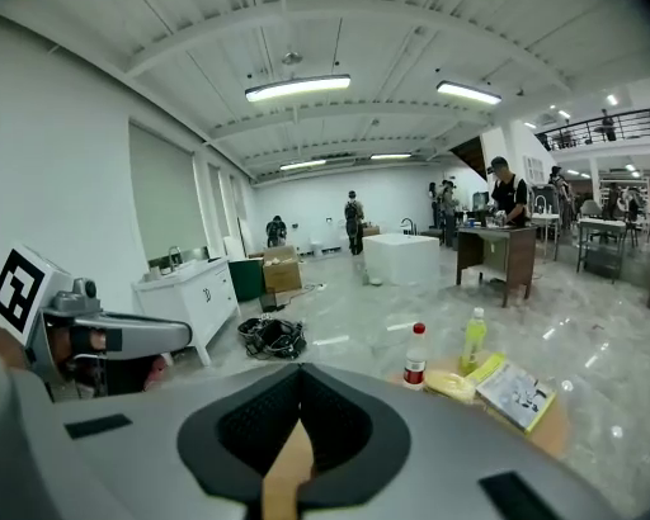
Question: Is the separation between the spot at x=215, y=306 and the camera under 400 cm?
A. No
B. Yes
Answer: B

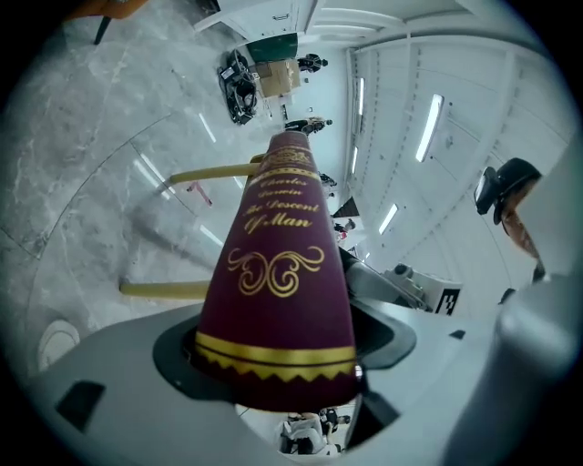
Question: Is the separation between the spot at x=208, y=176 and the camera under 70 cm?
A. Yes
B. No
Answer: A

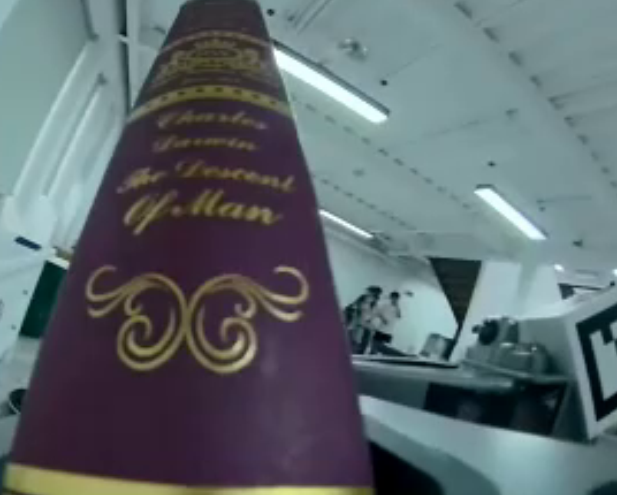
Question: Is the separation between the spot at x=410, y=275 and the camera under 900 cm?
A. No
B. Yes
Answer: B

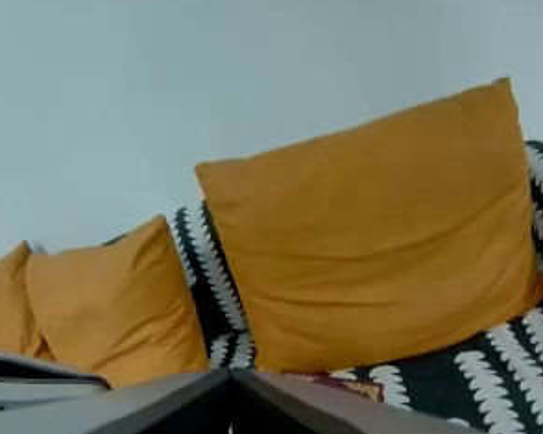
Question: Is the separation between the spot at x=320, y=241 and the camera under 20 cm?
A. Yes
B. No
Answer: B

